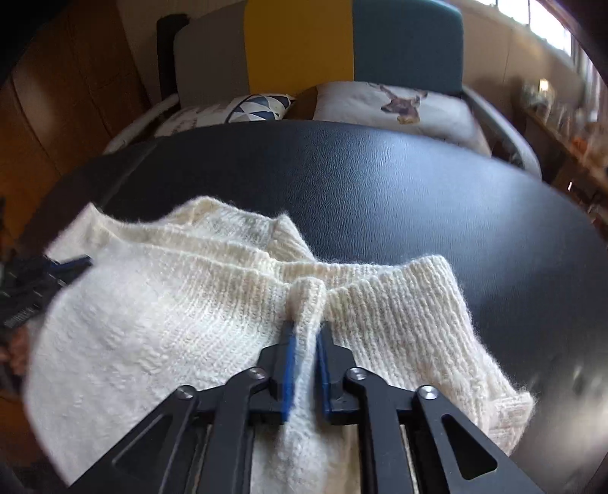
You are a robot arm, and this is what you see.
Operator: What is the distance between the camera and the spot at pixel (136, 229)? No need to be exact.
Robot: 18 centimeters
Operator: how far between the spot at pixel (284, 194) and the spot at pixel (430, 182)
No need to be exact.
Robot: 15 centimeters
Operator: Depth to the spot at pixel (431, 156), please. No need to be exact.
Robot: 24 centimeters
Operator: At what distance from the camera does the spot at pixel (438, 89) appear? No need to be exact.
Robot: 51 centimeters
